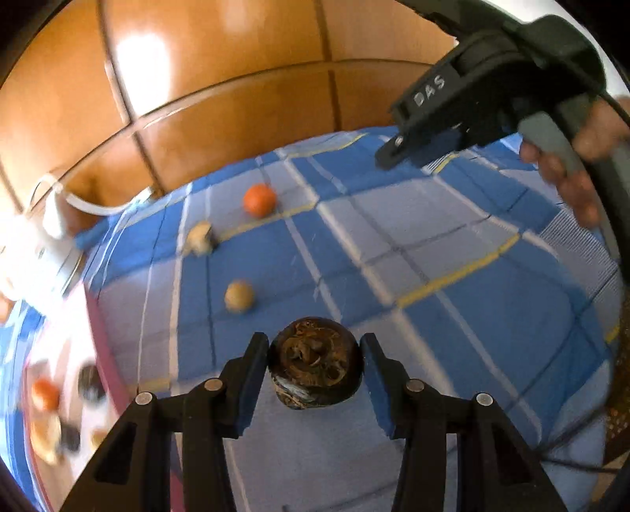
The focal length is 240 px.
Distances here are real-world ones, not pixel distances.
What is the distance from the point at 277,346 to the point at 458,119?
145 mm

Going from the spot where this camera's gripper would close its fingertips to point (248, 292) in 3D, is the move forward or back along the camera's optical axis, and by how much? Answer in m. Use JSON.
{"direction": "forward", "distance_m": 0.048}

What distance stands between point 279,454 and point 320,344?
0.075 meters

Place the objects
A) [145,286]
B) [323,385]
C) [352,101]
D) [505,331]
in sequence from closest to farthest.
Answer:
[323,385] → [505,331] → [145,286] → [352,101]

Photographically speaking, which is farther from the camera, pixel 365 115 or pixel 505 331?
pixel 365 115

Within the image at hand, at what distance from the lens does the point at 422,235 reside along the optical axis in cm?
21.4

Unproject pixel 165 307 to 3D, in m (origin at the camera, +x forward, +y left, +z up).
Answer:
(0.198, 0.140, -0.031)

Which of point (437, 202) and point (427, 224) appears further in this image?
point (437, 202)

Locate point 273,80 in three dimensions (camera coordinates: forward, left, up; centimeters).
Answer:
(33.1, 7.3, 35.4)

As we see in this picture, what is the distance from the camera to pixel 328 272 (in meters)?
0.201

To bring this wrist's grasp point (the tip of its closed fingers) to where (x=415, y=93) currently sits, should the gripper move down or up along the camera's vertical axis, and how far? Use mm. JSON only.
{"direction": "up", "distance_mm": 121}

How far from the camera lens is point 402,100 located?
91 mm

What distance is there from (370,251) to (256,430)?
0.168m

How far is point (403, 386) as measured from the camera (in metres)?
0.074

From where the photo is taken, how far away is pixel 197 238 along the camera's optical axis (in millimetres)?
228

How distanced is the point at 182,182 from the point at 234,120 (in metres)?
0.159

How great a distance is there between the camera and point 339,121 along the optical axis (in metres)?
0.435

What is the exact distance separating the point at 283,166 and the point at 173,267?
223 mm

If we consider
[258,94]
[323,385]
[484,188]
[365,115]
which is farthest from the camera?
[365,115]

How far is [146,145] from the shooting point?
1.062 ft

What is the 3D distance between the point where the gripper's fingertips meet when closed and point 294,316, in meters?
0.048

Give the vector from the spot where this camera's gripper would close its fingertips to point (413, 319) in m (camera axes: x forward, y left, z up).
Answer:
(0.028, -0.071, 0.003)

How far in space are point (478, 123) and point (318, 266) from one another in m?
0.178

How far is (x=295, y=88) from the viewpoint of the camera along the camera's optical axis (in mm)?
357

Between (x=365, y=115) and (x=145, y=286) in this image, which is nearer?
(x=145, y=286)

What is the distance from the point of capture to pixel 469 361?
0.128 metres

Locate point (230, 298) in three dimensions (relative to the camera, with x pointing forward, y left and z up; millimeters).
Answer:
(175, 62, -18)
